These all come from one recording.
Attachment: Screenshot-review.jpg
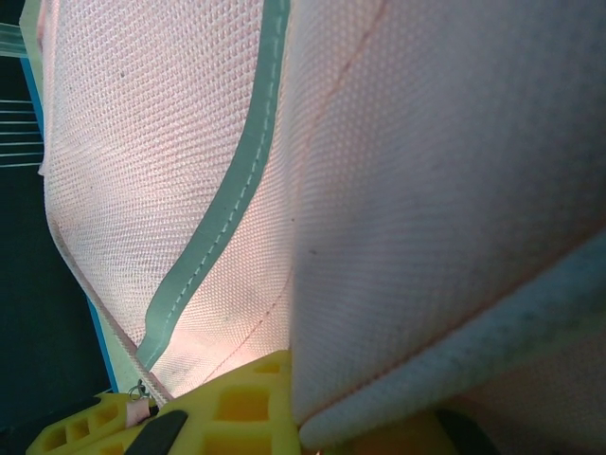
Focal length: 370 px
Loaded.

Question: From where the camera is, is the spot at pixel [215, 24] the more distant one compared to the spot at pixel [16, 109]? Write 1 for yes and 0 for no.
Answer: 0

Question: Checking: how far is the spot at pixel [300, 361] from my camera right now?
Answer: 73 millimetres

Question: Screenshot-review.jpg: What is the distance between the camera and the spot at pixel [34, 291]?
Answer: 628 millimetres

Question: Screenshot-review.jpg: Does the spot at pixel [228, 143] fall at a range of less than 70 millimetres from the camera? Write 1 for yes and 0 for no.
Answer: 0

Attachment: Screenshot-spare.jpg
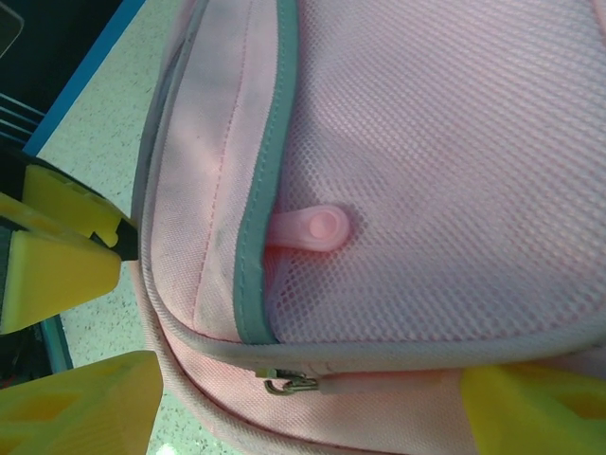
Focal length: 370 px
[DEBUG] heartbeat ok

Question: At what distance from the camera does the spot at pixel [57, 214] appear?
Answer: 180 millimetres

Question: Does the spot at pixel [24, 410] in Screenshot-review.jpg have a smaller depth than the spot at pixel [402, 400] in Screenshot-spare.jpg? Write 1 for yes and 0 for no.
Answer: 0

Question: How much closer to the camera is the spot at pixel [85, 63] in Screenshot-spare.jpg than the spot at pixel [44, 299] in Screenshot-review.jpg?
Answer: 118 millimetres

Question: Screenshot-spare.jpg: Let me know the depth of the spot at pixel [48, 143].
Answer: 503 millimetres

